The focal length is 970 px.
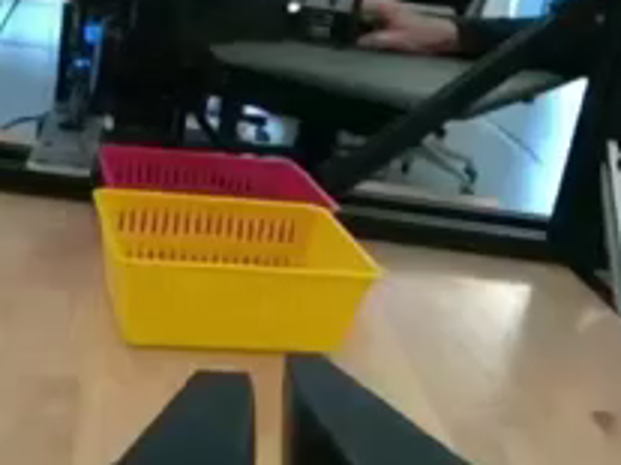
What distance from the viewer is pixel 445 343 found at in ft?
2.052

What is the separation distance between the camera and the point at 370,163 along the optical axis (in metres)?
0.767

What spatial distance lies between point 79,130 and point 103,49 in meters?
0.102

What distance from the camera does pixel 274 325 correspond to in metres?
0.543

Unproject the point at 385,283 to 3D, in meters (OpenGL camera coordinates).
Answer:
(0.050, -0.036, -0.703)

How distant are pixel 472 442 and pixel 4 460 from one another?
236mm

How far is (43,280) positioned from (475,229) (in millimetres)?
374

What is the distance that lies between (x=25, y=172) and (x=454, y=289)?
331mm

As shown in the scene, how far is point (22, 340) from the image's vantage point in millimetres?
513

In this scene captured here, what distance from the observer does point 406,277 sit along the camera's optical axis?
725 mm

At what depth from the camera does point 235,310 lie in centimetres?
53.3

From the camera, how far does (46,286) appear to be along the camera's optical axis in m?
0.581

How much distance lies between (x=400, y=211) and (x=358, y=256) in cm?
25.2

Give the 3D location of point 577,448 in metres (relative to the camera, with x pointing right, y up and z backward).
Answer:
(0.135, -0.112, -0.528)

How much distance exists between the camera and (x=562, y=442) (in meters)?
0.531

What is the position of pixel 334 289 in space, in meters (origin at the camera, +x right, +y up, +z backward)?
(0.011, -0.031, -0.536)

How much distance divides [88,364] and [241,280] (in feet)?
0.304

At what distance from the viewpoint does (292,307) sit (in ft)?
1.767
